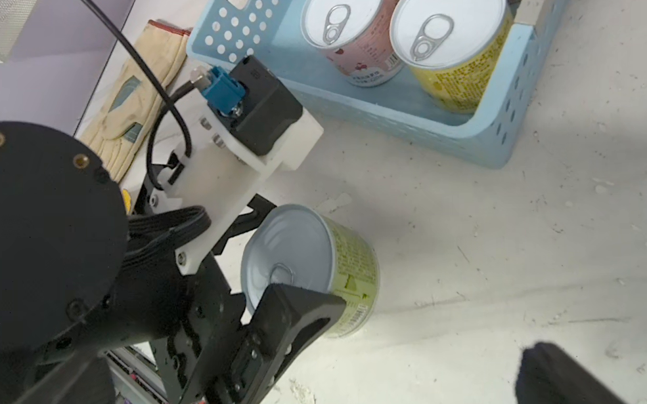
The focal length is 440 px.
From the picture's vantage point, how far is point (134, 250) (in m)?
0.199

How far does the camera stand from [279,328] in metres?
0.215

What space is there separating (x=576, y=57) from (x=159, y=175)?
0.268 meters

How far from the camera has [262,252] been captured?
0.313m

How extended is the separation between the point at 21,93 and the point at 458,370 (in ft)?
2.403

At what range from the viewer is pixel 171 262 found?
0.688ft

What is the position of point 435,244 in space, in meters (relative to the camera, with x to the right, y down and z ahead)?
(0.075, 0.025, 0.311)

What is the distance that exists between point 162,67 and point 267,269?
0.360 m

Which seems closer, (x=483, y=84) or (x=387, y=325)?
(x=483, y=84)

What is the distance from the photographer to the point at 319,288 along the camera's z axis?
0.917 ft

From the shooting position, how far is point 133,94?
1.835 feet

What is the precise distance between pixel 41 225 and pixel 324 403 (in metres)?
0.254

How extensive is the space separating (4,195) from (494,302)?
10.11 inches

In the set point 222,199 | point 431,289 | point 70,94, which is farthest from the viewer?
point 70,94

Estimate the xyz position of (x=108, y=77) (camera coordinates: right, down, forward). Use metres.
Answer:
(-0.339, -0.183, 0.662)

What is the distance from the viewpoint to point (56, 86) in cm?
71.5

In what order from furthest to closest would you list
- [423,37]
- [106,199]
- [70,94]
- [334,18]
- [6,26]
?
[70,94], [6,26], [334,18], [423,37], [106,199]

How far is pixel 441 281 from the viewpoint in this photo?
30.3 cm

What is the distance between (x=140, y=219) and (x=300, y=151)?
8.1 cm

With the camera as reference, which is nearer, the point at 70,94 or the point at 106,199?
the point at 106,199

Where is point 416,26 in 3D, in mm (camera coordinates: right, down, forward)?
(62, -110, 284)

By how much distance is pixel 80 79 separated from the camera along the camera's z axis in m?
0.742

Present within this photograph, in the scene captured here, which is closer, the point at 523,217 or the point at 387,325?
the point at 523,217
